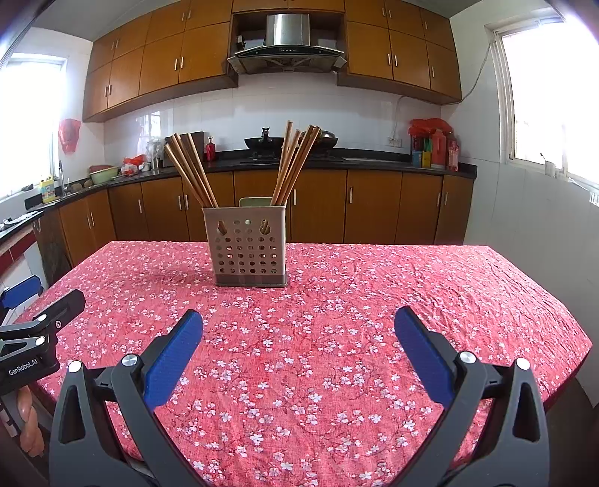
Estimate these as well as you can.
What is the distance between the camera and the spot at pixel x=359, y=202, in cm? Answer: Around 160.7 centimeters.
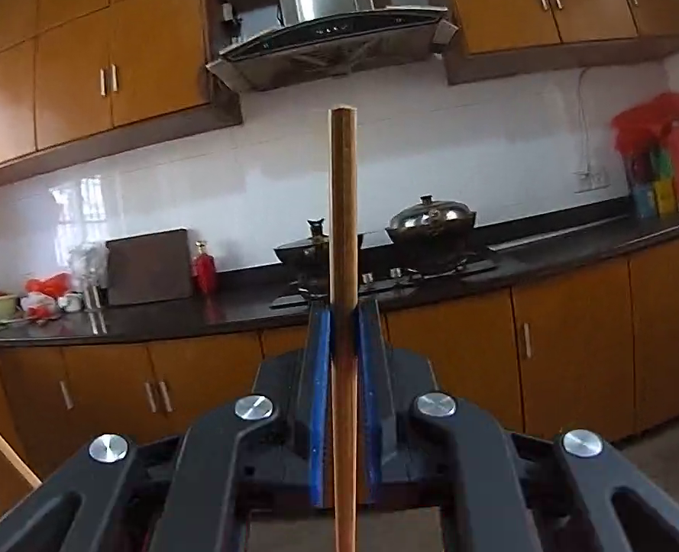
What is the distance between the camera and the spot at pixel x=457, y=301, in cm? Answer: Around 139.1 centimeters.
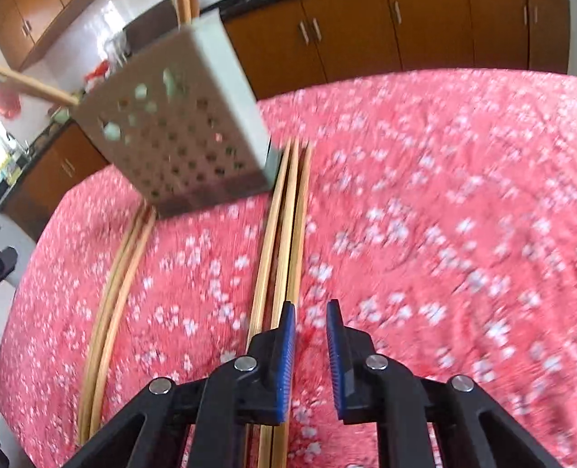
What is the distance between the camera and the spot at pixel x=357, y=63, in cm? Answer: Around 116.5 centimeters.
